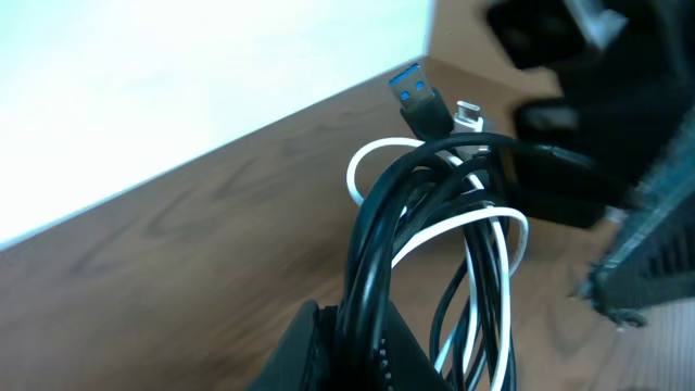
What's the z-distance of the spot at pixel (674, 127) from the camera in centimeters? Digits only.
13.6
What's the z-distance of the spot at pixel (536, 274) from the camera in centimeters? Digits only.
44.6
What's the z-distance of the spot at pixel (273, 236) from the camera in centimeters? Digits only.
47.0
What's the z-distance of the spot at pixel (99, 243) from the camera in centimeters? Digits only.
44.3
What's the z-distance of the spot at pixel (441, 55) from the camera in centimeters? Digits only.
92.7
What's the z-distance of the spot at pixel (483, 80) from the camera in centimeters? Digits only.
86.6
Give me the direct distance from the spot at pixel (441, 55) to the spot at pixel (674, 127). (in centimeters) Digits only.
87.0
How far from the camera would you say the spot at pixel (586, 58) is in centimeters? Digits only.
15.0
